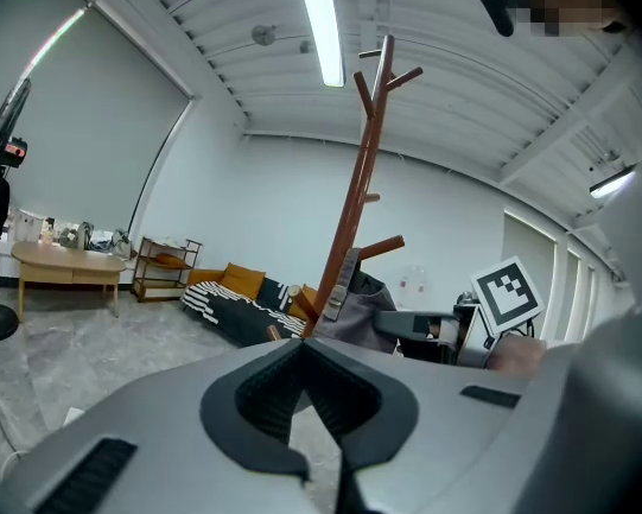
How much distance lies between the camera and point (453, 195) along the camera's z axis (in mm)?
1948

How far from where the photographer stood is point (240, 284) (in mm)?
1975

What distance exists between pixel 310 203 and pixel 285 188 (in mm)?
419

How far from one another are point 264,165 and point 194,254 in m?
1.588

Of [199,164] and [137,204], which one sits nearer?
[137,204]

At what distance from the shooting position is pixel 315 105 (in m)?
1.823

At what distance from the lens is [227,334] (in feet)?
4.843

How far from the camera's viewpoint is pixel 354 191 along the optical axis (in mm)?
294

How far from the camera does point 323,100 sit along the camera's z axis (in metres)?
1.725

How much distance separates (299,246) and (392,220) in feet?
3.728

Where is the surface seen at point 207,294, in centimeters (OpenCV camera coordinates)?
(-113.0, 39.0, 156.2)

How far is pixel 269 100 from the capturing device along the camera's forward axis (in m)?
1.843

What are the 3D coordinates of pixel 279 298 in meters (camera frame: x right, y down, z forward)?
(-0.485, 0.495, 2.047)

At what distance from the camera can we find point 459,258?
187.2 cm

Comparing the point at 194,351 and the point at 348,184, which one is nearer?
the point at 194,351

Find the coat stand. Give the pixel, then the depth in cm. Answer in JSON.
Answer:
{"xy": [362, 185], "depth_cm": 29.6}

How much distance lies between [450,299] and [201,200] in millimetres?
3373
